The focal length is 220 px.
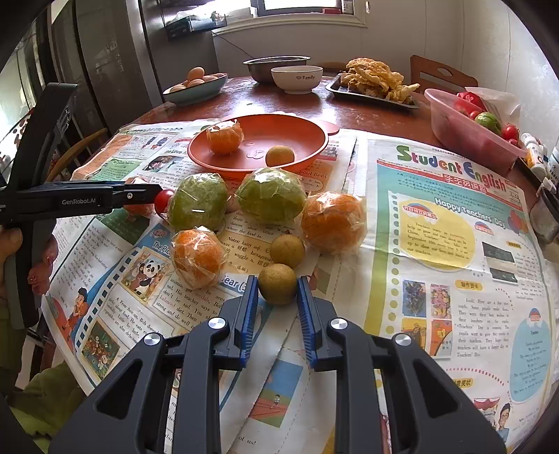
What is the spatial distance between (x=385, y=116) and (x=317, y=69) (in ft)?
0.688

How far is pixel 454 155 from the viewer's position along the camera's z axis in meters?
0.196

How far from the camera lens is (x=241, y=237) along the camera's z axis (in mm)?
162

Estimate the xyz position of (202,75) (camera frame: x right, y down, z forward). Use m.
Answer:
(-0.208, -0.432, 0.457)

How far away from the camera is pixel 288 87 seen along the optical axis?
0.380m

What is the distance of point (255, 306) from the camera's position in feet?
0.340

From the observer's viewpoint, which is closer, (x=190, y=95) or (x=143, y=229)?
(x=143, y=229)

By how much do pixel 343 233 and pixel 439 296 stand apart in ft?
0.291

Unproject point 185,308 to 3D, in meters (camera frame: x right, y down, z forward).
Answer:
(-0.062, 0.052, 0.128)

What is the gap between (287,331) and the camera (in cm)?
11.5

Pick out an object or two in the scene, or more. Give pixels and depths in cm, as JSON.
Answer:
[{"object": "small brown longan", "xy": [277, 284], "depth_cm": 11.4}]

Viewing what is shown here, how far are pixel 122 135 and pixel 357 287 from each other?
554 mm

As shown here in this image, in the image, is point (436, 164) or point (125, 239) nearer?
point (125, 239)

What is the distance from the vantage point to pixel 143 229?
0.584ft

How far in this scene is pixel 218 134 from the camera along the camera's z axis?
0.691 feet

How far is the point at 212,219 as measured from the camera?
5.96 inches

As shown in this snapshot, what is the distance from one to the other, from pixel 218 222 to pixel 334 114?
279mm

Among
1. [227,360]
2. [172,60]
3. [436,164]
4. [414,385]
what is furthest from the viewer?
[172,60]
